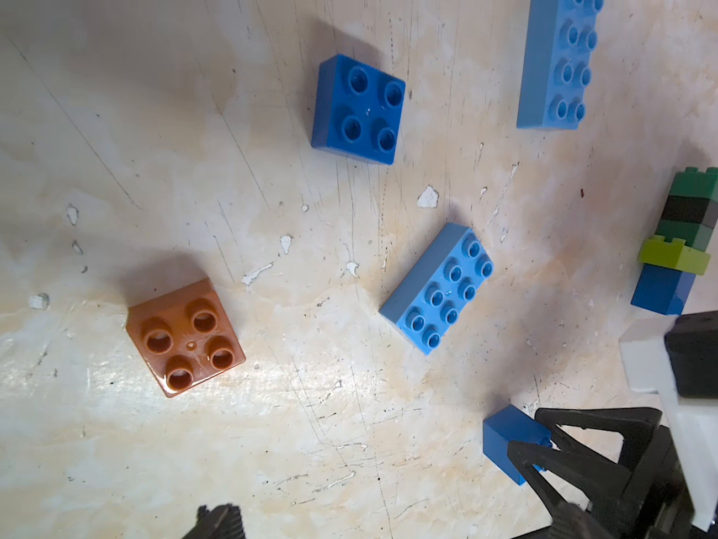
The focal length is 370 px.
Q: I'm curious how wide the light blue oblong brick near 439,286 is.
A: 1.4 inches, roughly.
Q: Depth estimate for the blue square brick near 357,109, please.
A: Looks like 5.8 inches.
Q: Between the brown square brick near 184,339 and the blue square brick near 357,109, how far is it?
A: That's roughly 4.2 inches.
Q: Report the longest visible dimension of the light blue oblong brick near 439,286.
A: Around 2.4 inches long.
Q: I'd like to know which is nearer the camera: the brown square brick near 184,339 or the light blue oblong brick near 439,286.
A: Going with the brown square brick.
